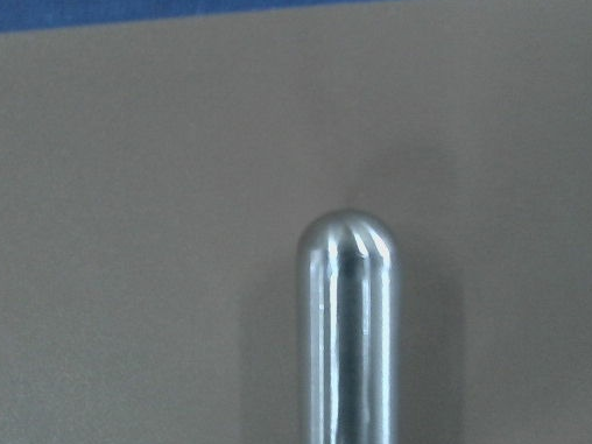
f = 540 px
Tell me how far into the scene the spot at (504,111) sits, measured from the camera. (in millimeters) Approximately 163 mm.
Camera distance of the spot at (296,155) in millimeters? Approximately 164 mm.
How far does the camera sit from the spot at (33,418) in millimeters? Approximately 170 mm.
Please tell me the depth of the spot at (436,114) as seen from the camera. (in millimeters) Approximately 163 mm.
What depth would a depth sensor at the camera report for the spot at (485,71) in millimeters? Approximately 163 mm.
